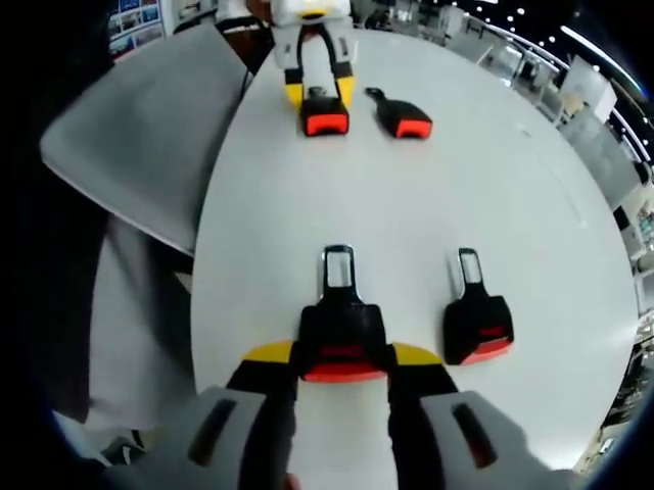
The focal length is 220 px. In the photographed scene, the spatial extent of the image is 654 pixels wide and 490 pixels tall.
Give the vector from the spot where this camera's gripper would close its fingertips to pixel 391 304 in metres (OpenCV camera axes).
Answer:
(0.035, -0.025, 0.013)

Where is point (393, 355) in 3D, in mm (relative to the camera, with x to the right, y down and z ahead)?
(29, 51, 92)

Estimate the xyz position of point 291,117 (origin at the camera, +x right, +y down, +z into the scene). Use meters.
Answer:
(-0.053, -0.169, 0.236)

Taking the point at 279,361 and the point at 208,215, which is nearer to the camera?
the point at 279,361

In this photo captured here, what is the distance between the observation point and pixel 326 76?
1.039 feet

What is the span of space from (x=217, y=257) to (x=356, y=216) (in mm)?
114

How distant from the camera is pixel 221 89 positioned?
9.80 inches

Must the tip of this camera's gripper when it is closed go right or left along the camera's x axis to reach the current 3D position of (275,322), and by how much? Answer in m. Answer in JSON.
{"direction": "left", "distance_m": 0.042}

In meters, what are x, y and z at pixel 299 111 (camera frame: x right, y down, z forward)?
(-0.043, -0.177, 0.235)

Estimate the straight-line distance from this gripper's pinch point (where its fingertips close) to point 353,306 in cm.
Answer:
2.8

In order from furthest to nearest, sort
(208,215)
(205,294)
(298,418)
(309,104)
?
(309,104)
(208,215)
(205,294)
(298,418)

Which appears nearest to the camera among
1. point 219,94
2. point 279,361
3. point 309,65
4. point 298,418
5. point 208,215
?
point 279,361

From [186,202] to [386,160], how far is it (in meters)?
0.20

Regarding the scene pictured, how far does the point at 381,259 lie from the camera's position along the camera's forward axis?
15.2 centimetres

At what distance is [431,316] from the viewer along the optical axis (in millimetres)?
134

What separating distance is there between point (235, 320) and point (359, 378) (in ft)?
0.29

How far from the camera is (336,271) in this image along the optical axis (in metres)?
0.15

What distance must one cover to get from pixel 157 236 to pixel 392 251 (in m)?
0.19

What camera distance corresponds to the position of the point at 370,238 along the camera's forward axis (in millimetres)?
160

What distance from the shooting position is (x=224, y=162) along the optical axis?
0.651 ft

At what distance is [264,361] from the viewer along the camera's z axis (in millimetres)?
81

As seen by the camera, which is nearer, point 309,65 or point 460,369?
point 460,369

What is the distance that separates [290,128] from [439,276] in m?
0.22

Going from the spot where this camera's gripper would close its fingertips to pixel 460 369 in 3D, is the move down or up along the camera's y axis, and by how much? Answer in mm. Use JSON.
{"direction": "down", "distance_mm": 23}

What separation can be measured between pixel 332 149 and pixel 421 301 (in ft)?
0.54

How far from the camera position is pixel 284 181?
184mm

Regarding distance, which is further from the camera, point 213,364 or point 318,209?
point 318,209
